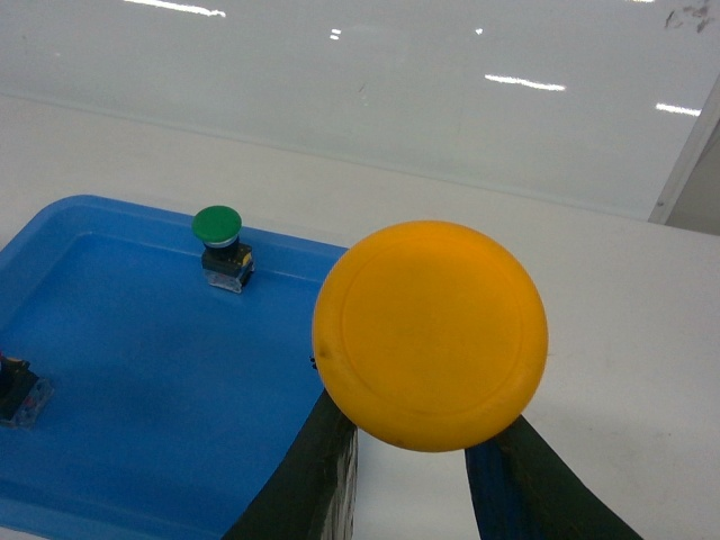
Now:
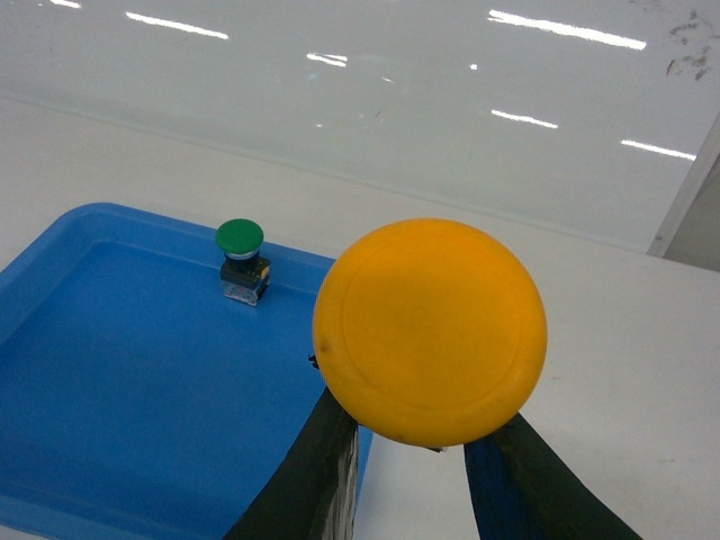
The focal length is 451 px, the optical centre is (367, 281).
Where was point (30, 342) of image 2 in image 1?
[17, 340]
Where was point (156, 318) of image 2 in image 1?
[142, 311]
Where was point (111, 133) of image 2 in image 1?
[92, 121]
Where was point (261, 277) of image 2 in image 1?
[243, 264]
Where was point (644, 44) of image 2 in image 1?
out of view
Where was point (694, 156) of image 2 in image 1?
[698, 112]
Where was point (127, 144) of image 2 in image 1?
[108, 132]
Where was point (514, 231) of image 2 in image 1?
[508, 202]
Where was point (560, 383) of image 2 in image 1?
[555, 359]
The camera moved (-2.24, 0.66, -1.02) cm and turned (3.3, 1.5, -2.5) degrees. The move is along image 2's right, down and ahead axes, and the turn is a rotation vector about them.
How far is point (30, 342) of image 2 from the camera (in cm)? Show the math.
Match in image 1: (17, 340)
Lens distortion: small
Without the rotation = (17, 340) rotated by (-3.3, -1.5, 2.5) degrees = (-8, 352)
Parallax in x = -8 − 30 = -38 px
Pixels from centre = -8 − 367 = -375 px
Depth = (focal length × move right − pixels from centre × move ahead) ÷ parallax = (451 × (-2.24) − (-375) × (-1.02)) ÷ (-38) = (-1010.24 − 382.5) ÷ (-38) = -1392.74 ÷ (-38) = 36.7 cm
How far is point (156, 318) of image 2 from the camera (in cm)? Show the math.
Match in image 1: (142, 311)
Lens distortion: small
Without the rotation = (142, 311) rotated by (-3.3, -1.5, 2.5) degrees = (124, 327)
Parallax in x = 124 − 156 = -32 px
Pixels from centre = 124 − 367 = -243 px
Depth = (focal length × move right − pixels from centre × move ahead) ÷ parallax = (451 × (-2.24) − (-243) × (-1.02)) ÷ (-32) = (-1010.24 − 247.86) ÷ (-32) = -1258.1 ÷ (-32) = 39.3 cm
